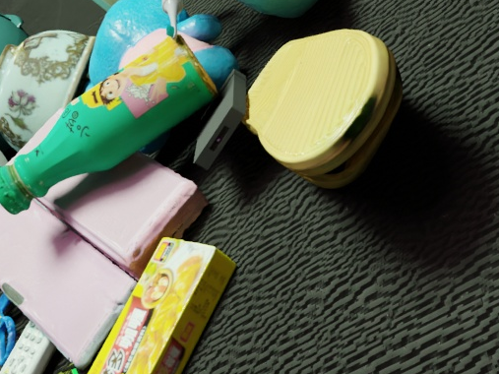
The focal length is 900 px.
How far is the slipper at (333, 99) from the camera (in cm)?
63.2
